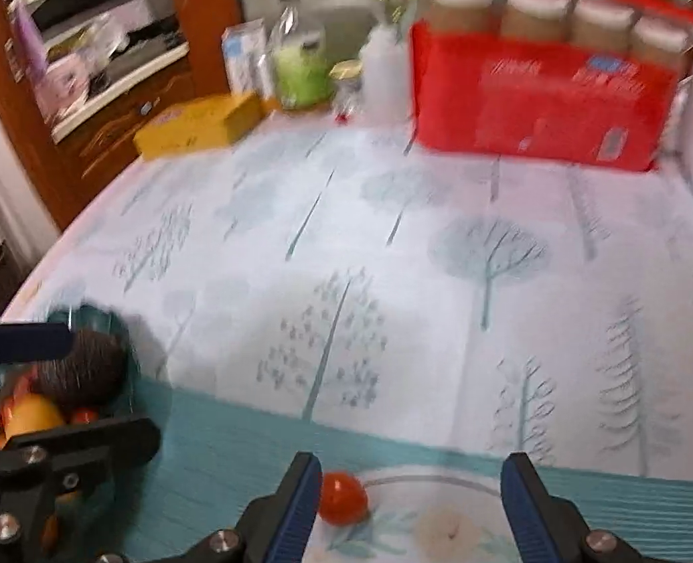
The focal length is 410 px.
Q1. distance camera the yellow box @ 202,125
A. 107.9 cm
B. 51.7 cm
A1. B.

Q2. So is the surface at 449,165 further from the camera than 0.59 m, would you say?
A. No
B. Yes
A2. A.

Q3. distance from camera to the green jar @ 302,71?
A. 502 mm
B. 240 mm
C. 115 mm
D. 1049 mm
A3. A.

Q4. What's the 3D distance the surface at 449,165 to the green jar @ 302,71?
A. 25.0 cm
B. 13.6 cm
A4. A.

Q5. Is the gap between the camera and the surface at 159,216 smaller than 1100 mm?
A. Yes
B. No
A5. A.

